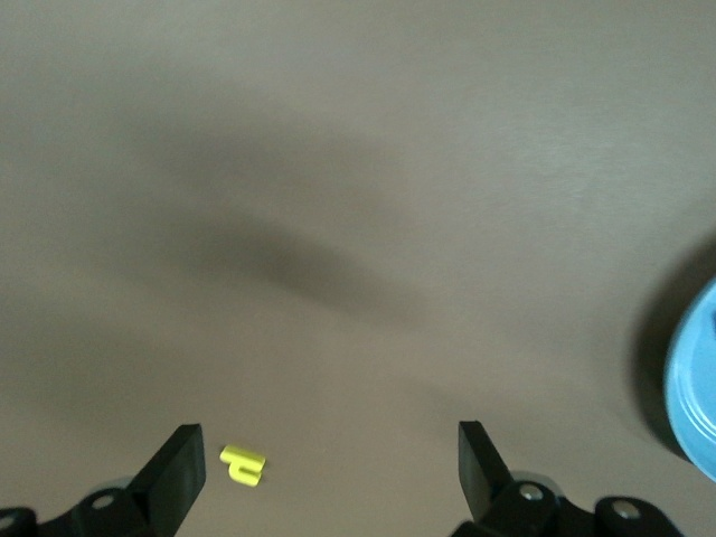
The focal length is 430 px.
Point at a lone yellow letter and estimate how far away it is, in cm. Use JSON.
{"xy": [242, 465], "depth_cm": 33.0}
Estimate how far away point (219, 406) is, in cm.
32.6
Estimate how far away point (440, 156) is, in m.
0.263
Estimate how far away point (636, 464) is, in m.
0.309
